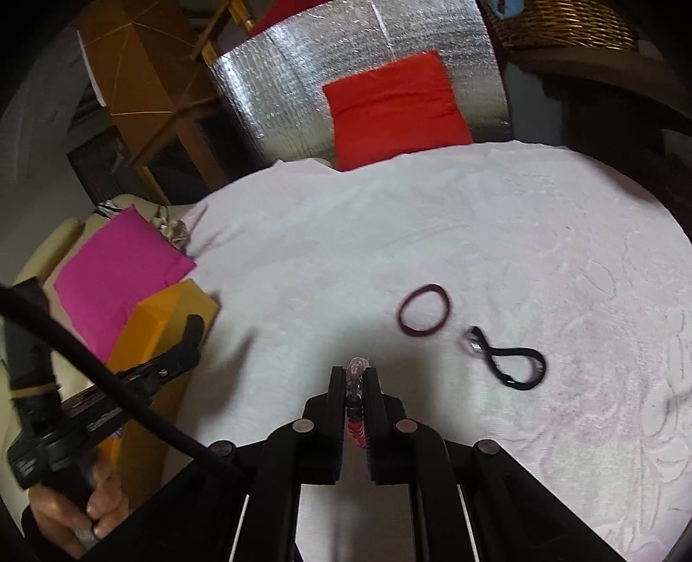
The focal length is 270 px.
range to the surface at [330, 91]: 67.5 cm.
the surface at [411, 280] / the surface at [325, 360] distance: 11.1 cm.
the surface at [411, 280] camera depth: 25.3 cm.
